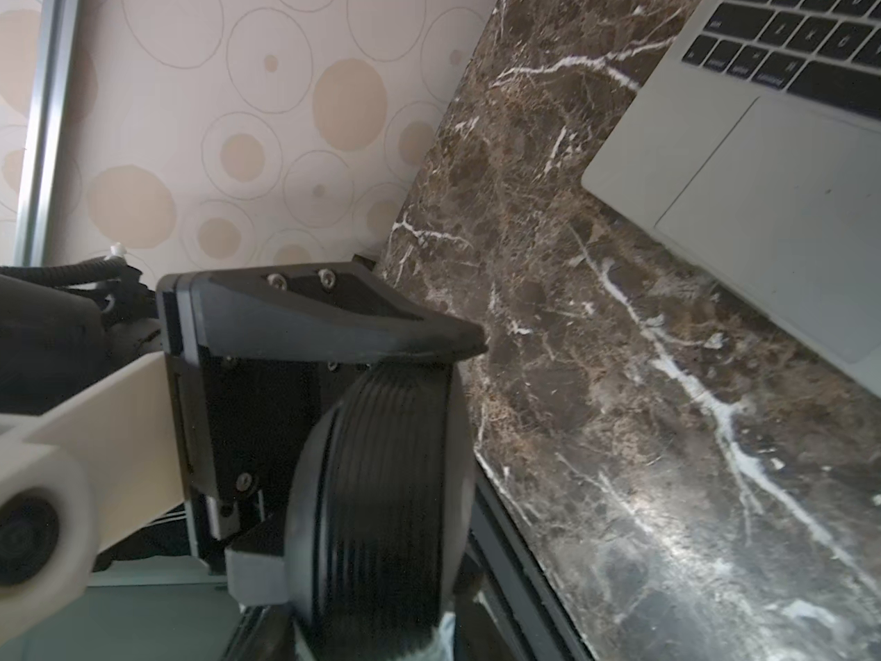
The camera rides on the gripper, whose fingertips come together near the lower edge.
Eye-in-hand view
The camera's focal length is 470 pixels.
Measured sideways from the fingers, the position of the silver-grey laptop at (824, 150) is twenty-three centimetres to the right.
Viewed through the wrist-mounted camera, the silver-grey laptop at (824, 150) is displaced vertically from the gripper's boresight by seven centimetres up.
